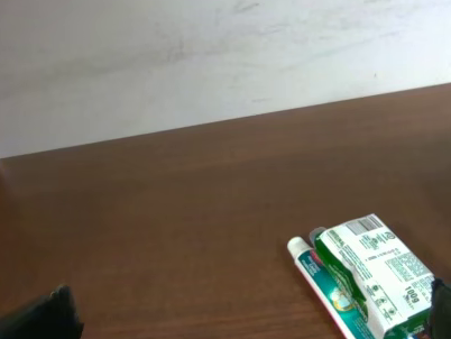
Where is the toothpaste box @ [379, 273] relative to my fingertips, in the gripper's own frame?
8.3 centimeters to the right, 9.4 centimeters down and 11.9 centimeters forward.
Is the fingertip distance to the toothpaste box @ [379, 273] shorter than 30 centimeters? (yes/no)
Yes.
